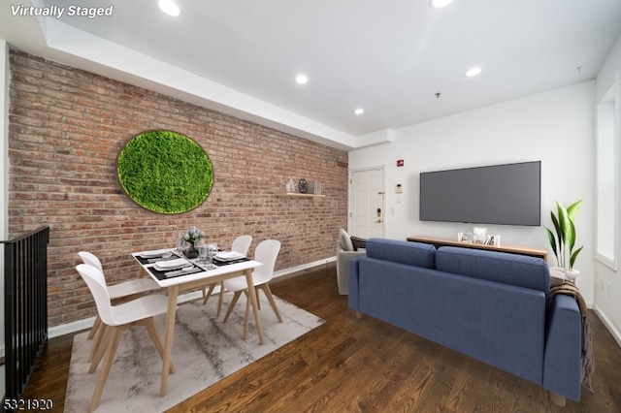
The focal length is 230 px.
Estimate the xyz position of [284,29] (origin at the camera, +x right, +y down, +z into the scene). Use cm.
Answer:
(-23, -158, 207)

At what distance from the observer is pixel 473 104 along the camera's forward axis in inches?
141

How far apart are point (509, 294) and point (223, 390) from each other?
79.8 inches

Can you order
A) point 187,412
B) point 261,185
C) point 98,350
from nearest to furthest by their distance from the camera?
point 187,412, point 98,350, point 261,185

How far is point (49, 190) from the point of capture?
218 centimetres

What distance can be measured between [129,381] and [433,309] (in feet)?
7.61

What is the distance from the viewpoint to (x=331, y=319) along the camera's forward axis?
2531 mm

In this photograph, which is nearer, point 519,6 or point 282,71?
point 519,6

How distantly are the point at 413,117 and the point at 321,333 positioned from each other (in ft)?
12.5

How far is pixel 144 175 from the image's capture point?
2672 millimetres

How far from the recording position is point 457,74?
2.76 m

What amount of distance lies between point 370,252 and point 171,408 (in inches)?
75.2

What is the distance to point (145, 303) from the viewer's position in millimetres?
1765

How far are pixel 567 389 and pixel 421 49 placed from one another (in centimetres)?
284

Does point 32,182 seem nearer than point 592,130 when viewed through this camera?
Yes

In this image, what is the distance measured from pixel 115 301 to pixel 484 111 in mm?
5506

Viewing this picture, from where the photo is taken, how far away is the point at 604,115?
107 inches

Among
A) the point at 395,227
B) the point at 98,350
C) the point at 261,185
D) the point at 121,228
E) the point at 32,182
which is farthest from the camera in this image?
the point at 395,227

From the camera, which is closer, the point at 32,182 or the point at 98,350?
the point at 98,350

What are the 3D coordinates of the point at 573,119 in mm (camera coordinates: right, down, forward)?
(3379, -1114, 2984)

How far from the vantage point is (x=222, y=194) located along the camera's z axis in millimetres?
3383

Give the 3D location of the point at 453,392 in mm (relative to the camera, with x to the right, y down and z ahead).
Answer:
(961, 1247, 1562)

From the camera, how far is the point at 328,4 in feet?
5.91
